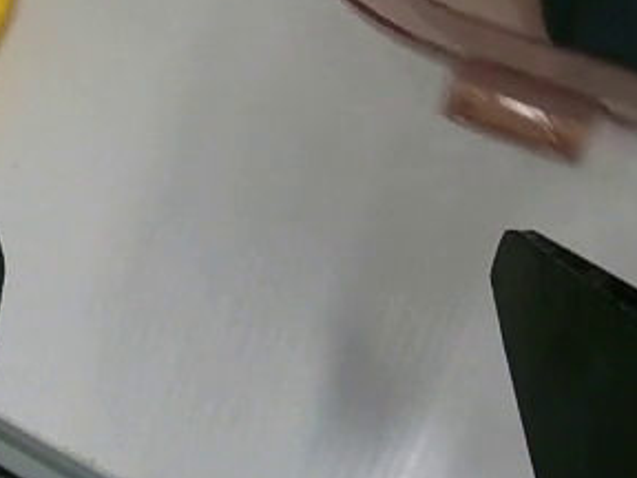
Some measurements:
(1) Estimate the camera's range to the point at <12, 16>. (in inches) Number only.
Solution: 13.8
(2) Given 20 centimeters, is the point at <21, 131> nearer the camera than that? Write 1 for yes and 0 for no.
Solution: 0
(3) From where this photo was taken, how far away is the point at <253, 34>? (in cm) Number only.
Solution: 32.3
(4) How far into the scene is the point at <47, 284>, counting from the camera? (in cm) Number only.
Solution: 32.8
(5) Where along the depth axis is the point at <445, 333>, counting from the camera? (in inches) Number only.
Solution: 11.4
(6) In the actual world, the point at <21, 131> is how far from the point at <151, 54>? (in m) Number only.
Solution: 0.065
